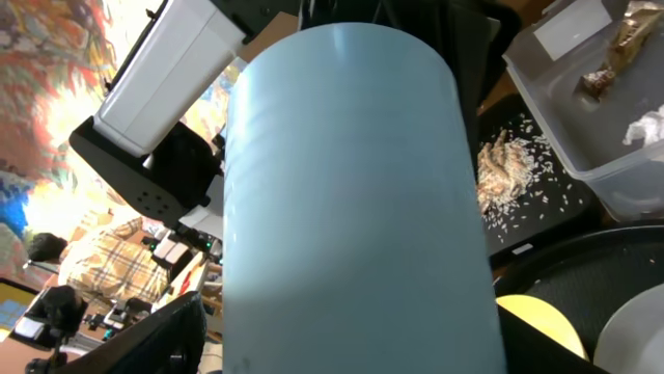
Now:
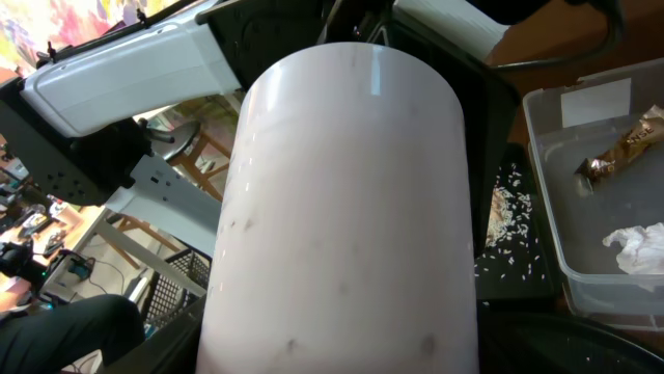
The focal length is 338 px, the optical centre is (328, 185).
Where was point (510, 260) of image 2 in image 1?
[544, 199]
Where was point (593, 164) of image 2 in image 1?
[590, 78]
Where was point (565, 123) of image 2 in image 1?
[554, 56]
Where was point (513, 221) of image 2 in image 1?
[536, 164]
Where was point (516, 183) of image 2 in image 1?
[528, 129]
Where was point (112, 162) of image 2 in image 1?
moved
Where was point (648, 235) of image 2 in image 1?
[662, 115]
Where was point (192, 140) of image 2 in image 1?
hidden
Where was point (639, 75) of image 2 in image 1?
out of view
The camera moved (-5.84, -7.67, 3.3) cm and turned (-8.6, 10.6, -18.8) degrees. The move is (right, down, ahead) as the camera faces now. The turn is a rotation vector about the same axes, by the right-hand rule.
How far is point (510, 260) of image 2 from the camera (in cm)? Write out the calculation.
Same point in image 1: (544, 199)
Lens distortion: small
Without the rotation = (544, 199) rotated by (8.6, -10.6, 18.8) degrees = (458, 203)
Parallax in y = 203 - 260 = -57 px
Pixels from centre = 203 - 185 = 18 px
Depth = (focal length · move down - pixels from centre · move ahead) / parallax = (338 · (-7.67) - 18 · 3.3) / (-57) = (-2592.46 - 59.4) / (-57) = -2651.86 / (-57) = 46.5 cm
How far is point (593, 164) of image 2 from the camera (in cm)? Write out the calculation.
Same point in image 1: (590, 78)
Lens distortion: small
Without the rotation = (590, 78) rotated by (8.6, -10.6, 18.8) degrees = (535, 112)
Parallax in x = 535 - 593 = -58 px
Pixels from centre = 535 - 328 = 207 px
Depth = (focal length · move right - pixels from centre · move ahead) / parallax = (338 · (-5.84) - 207 · 3.3) / (-58) = (-1973.92 - 683.1) / (-58) = -2657.02 / (-58) = 45.8 cm
